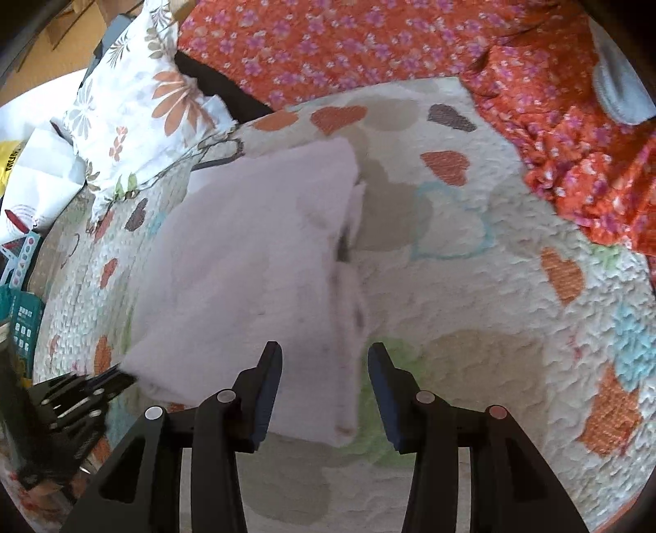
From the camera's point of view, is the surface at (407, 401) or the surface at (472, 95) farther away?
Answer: the surface at (472, 95)
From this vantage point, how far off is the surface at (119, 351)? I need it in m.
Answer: about 0.233 m
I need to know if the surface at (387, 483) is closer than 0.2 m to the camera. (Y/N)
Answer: Y
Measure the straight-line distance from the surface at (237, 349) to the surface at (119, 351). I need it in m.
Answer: about 0.216 m
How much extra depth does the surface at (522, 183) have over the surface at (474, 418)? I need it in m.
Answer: about 0.139 m
